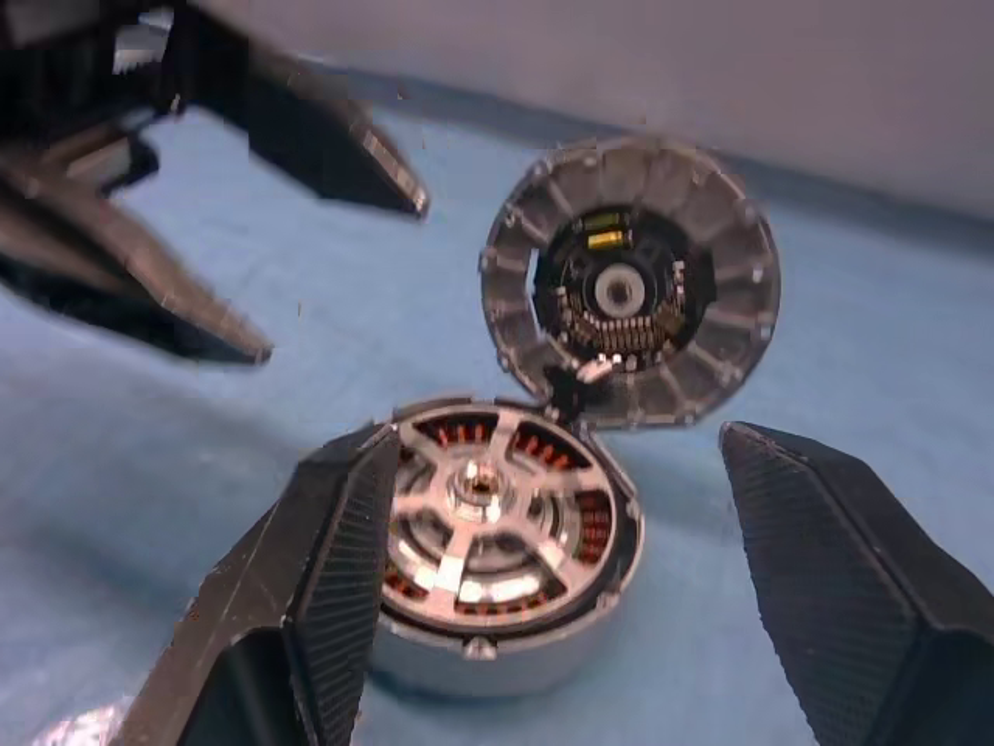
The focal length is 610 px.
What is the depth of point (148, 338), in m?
0.11
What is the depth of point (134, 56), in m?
0.14
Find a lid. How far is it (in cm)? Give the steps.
Position in the image: (629, 257)
Opposite edges: (482, 285), (779, 278)
Size in the image = sqrt((779 - 482)**2 + (285 - 278)**2) = 297 px
Real size ~ 9.1 cm
Distance from the camera = focal length * real size / size in the image = 610 * 9.1 / 297 = 18.7 cm
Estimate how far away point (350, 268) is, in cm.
33.8
